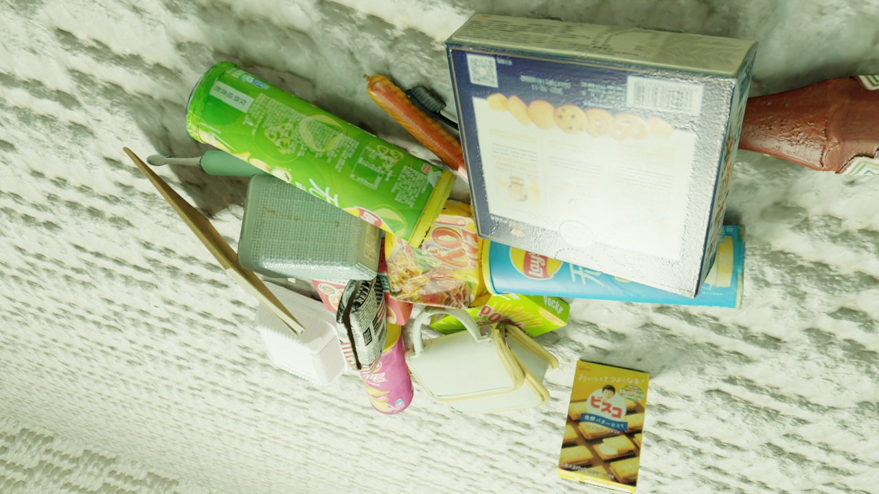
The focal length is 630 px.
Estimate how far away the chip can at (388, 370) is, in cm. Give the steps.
Edge pixels: (387, 323), (403, 410)
Actual size across the line of sight: about 12.1 cm
Apparent size = sqrt((403 - 387)^2 + (410 - 323)^2) = 88 px
Distance from the camera = focal length * actual size / apparent size = 630 * 12.1 / 88 = 86.6 cm
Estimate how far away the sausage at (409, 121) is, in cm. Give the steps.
Edge pixels: (363, 76), (465, 167)
Actual size across the line of sight: about 11.3 cm
Apparent size = sqrt((465 - 363)^2 + (167 - 76)^2) = 137 px
Distance from the camera = focal length * actual size / apparent size = 630 * 11.3 / 137 = 52.0 cm
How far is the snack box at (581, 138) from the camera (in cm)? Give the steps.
Edge pixels: (447, 55), (755, 55)
Actual size across the line of sight: about 21.3 cm
Apparent size = 755 - 447 = 308 px
Distance from the camera = focal length * actual size / apparent size = 630 * 21.3 / 308 = 43.6 cm
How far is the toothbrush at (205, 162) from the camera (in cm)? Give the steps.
Edge pixels: (146, 159), (266, 173)
Actual size across the line of sight: about 12.0 cm
Apparent size = sqrt((266 - 146)^2 + (173 - 159)^2) = 121 px
Distance from the camera = focal length * actual size / apparent size = 630 * 12.0 / 121 = 62.5 cm
